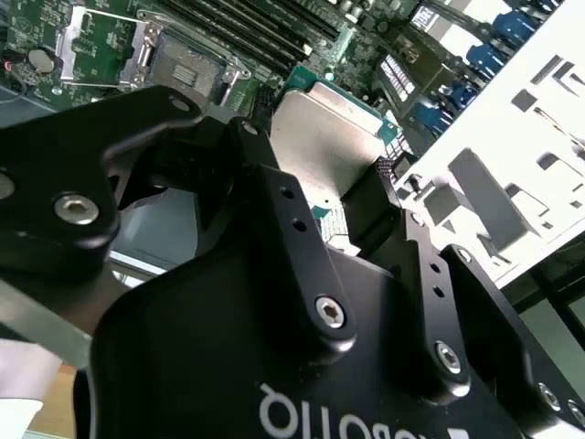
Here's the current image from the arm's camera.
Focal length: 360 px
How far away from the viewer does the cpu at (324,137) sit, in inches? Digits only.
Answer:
5.7
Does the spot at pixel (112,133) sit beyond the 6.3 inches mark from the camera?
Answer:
no
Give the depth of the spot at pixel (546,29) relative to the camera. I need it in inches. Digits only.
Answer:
6.6
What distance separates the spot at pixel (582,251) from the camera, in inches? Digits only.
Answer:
59.7
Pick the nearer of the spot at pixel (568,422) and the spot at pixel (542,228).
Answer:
spot at pixel (568,422)
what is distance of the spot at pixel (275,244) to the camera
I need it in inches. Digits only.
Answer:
3.1
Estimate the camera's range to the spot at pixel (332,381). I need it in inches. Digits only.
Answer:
2.6
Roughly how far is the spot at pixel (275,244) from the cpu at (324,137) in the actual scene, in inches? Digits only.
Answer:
3.1
